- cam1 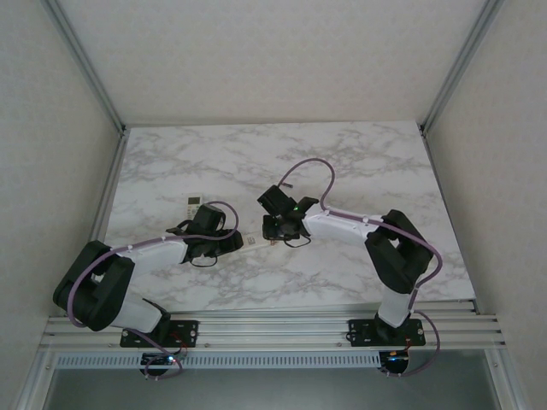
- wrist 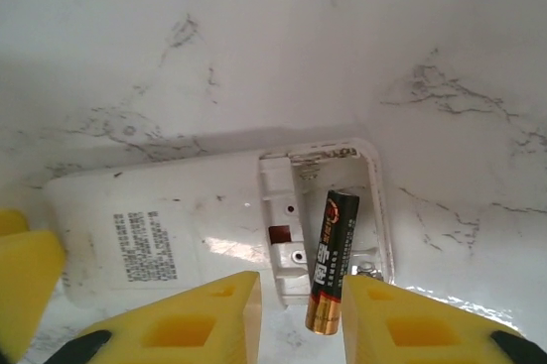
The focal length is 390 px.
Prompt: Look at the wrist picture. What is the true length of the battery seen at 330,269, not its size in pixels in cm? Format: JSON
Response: {"estimate_cm": 4.3}

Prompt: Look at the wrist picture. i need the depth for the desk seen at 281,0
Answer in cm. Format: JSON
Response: {"estimate_cm": 12.9}

